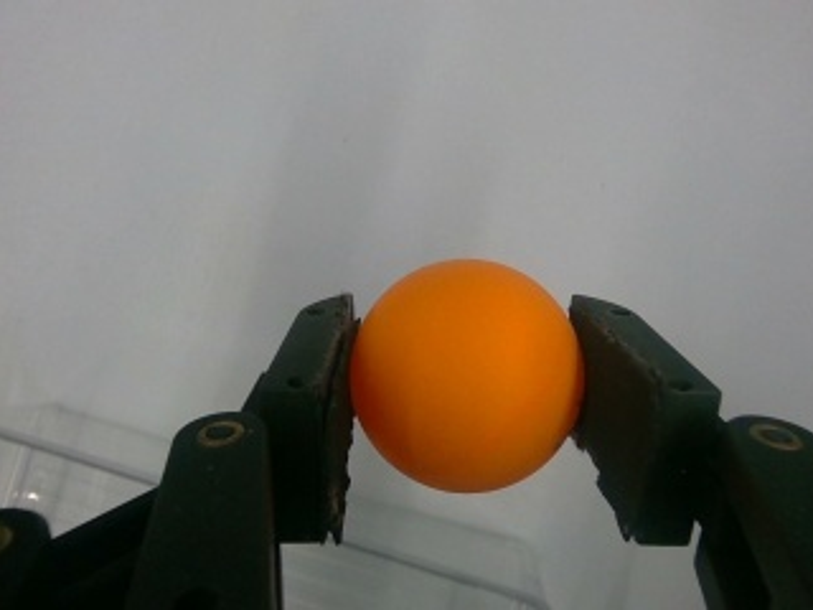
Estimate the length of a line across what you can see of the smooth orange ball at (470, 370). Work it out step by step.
Actual span ≈ 3.7 cm
Edge pixels: (385, 456), (547, 295)
Apparent span = √((547 - 385)² + (456 - 295)²) = 228 px
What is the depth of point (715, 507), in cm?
6.9
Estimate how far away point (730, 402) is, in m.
0.228
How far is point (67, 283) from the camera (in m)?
0.284
